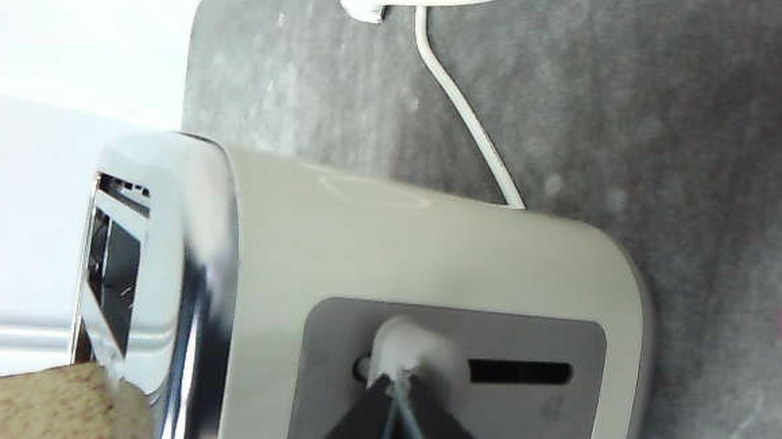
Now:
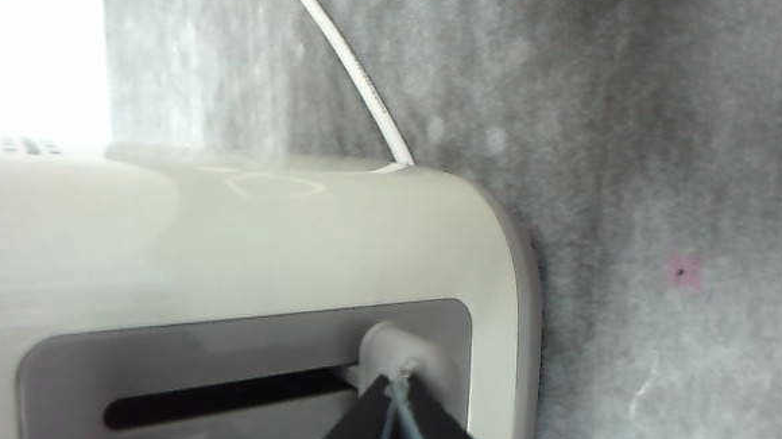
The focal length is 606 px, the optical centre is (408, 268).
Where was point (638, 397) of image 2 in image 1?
[740, 430]
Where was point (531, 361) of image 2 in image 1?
[646, 389]
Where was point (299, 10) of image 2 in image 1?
[420, 69]
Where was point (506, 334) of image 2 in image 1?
[631, 361]
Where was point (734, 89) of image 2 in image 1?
out of view
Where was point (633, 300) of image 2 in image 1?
[743, 346]
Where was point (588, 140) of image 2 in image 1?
[711, 207]
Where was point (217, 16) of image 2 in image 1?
[325, 65]
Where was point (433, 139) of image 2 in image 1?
[549, 192]
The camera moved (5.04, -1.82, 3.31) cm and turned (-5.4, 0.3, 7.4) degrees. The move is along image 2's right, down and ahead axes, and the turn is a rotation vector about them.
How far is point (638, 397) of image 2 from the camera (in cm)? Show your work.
Same point in image 1: (740, 430)
Lens distortion: small
With the camera's turn undone = (740, 430) rotated by (5.4, -0.3, -7.4) degrees = (744, 327)
Parallax in x = 744 - 638 = 106 px
Pixels from centre = 744 - 408 = 336 px
Depth = (focal length · move right - pixels from centre · move ahead) / parallax = (606 · 5.04 - 336 · 3.31) / 106 = (3054.24 - 1112.16) / 106 = 1942.08 / 106 = 18.3 cm
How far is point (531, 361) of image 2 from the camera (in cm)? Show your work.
Same point in image 1: (646, 389)
Lens distortion: small
With the camera's turn undone = (646, 389) rotated by (5.4, -0.3, -7.4) degrees = (649, 300)
Parallax in x = 649 - 531 = 118 px
Pixels from centre = 649 - 408 = 241 px
Depth = (focal length · move right - pixels from centre · move ahead) / parallax = (606 · 5.04 - 241 · 3.31) / 118 = (3054.24 - 797.71) / 118 = 2256.53 / 118 = 19.1 cm
